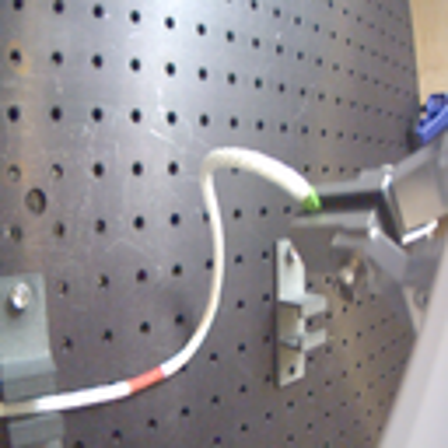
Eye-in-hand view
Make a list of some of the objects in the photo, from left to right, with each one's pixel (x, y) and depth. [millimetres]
- metal bracket: [26, 365], 166 mm
- metal bracket: [295, 306], 268 mm
- blue plastic object: [435, 120], 391 mm

